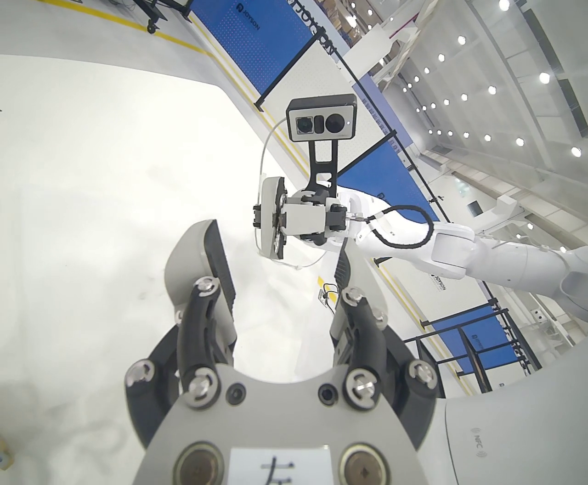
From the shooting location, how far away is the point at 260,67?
2871 millimetres

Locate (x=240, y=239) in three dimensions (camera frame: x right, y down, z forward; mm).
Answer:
(-81, -6, 404)

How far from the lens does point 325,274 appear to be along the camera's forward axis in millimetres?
2258

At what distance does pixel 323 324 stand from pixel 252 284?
1.636 meters

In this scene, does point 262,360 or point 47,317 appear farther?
point 262,360

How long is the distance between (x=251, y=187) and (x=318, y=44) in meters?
3.079

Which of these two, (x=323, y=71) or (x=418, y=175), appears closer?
(x=323, y=71)

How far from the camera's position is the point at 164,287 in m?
0.257

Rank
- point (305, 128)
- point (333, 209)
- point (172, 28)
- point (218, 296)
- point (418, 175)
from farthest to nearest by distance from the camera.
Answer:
point (418, 175)
point (172, 28)
point (305, 128)
point (333, 209)
point (218, 296)

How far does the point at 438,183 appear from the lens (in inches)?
186.69

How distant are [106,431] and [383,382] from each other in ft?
0.770

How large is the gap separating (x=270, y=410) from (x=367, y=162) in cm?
338.7

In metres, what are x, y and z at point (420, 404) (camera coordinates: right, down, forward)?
(0.040, 0.048, 0.062)

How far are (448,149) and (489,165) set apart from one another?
0.961 metres

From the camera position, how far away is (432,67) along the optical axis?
4.539m

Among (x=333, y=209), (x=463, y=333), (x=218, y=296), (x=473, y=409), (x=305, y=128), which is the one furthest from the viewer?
(x=463, y=333)

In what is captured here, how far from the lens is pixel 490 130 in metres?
4.410

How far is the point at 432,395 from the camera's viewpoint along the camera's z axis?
65 mm

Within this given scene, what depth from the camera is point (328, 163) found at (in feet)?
0.869

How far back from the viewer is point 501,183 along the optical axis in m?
4.360

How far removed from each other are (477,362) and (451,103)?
5692mm

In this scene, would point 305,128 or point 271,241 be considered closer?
point 271,241

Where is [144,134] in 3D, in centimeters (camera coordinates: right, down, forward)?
(-22.5, -17.2, 33.8)
